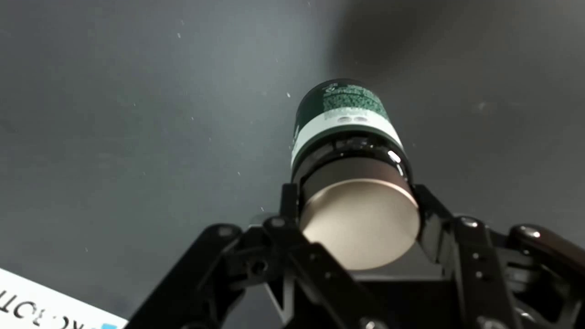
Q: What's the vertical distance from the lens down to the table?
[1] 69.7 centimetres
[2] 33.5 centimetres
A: [2]
